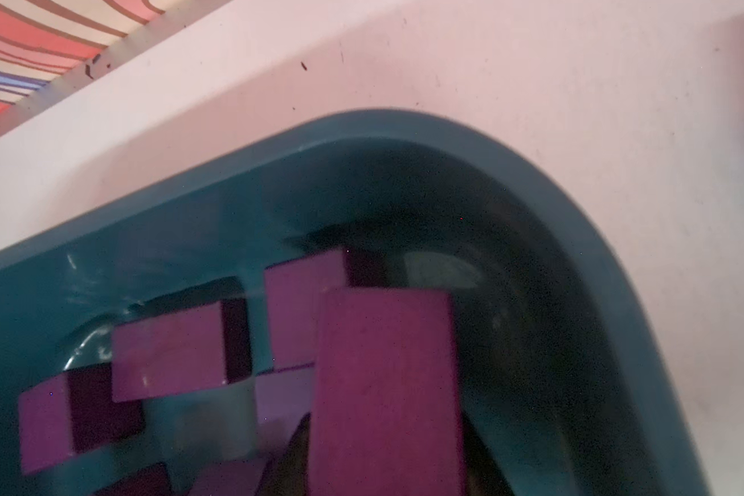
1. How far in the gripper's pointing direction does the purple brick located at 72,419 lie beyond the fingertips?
Roughly 3.6 cm.
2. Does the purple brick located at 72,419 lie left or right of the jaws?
Left.
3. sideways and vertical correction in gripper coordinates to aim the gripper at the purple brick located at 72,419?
Left 12.1 cm, then down 4.4 cm.
